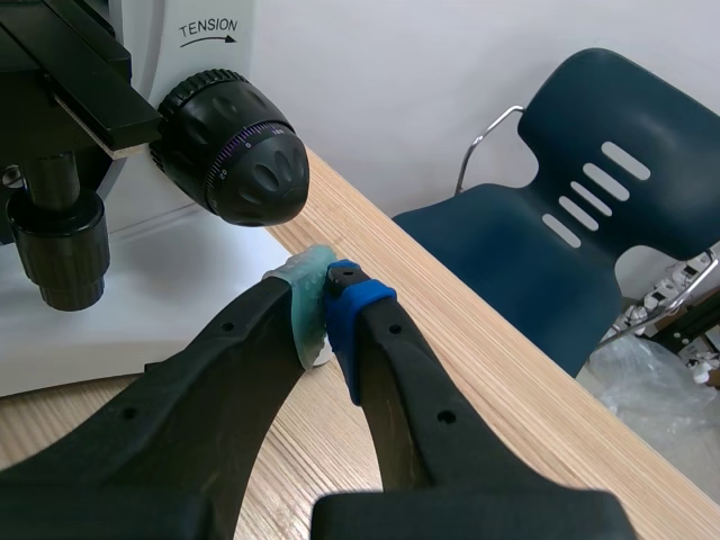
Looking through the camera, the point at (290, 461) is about twenty-four centimetres away.
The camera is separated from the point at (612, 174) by ninety-one centimetres.
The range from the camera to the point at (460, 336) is thirty-four centimetres.
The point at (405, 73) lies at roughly one hundred one centimetres from the camera.
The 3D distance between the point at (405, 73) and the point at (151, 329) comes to ninety-five centimetres.
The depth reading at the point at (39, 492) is five centimetres.
